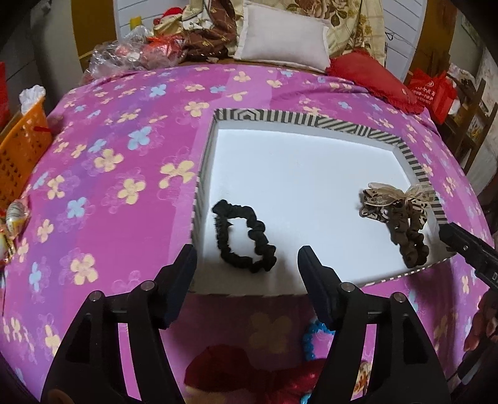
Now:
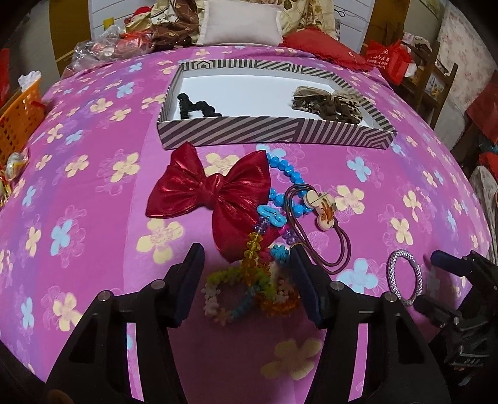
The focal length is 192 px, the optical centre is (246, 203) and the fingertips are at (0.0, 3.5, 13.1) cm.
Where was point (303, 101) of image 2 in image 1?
[376, 205]
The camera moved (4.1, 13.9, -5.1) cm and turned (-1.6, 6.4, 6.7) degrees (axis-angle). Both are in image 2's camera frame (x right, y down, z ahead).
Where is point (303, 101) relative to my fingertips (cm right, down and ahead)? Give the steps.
Match in image 1: (376, 205)
Lens distortion: too large to triangulate
Depth by eye ≈ 25.6 cm
Right of the camera ≈ 8.8 cm
Down from the camera ≈ -15.7 cm
Offset = (right, down, depth) - fingertips = (8.8, -15.7, 25.6) - (0.0, 3.5, 13.1) = (8.8, -19.2, 12.5) cm
Would the fingertips close on that exact spot? no
